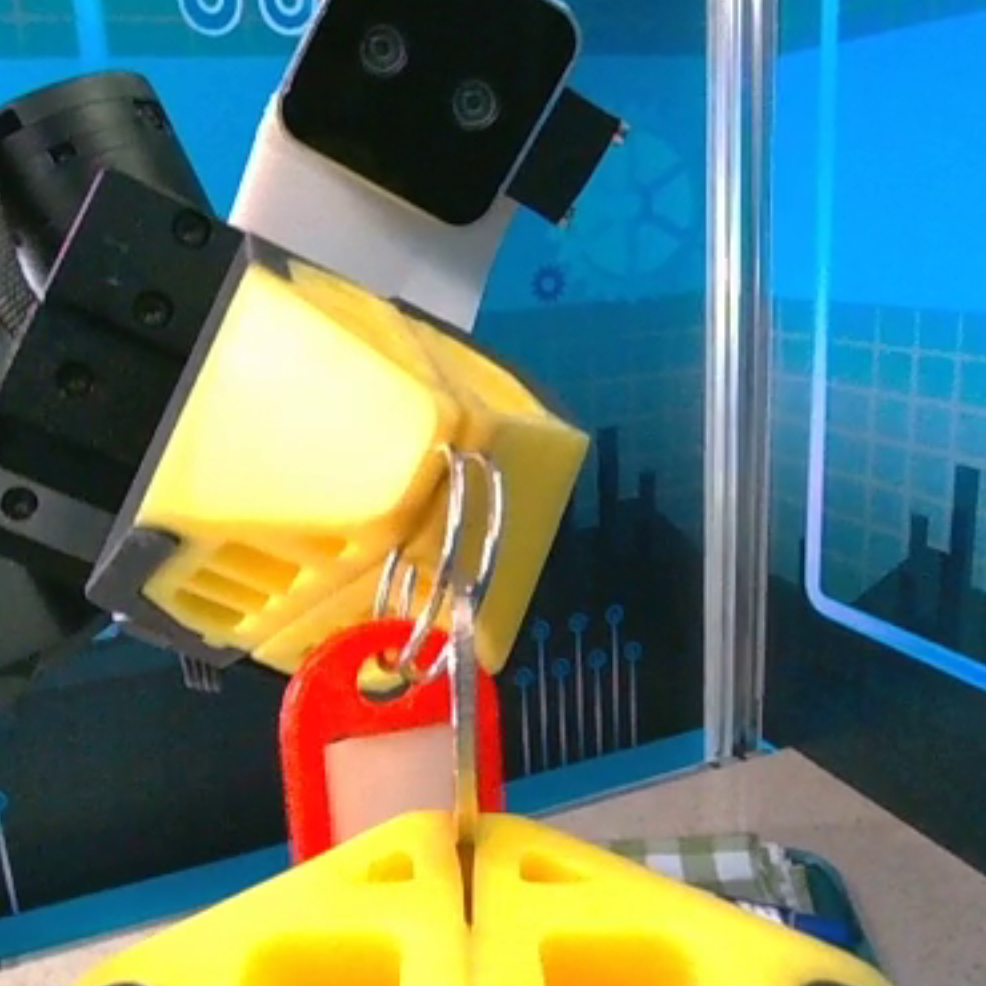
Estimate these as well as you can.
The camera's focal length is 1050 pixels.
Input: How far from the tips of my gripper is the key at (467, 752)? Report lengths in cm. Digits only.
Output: 1.4
